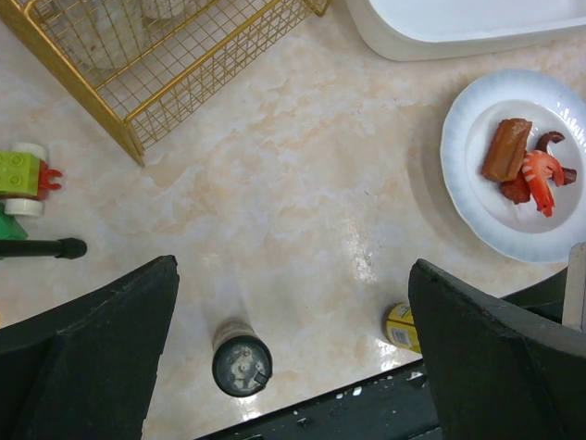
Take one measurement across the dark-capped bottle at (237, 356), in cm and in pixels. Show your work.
Physical size ≈ 4.0 cm
Edge pixels: (213, 356), (272, 358)
Apparent size = √((272 - 213)² + (358 - 356)²) = 59 px
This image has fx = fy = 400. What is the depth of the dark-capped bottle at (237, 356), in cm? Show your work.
Depth = focal length × physical size / apparent size = 400 × 4.0 / 59 = 27.1 cm
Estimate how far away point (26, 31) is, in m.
0.270
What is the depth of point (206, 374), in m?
0.363
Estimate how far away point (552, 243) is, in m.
0.411
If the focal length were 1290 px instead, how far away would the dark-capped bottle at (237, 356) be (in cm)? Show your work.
Depth = focal length × physical size / apparent size = 1290 × 4.0 / 59 = 87.5 cm
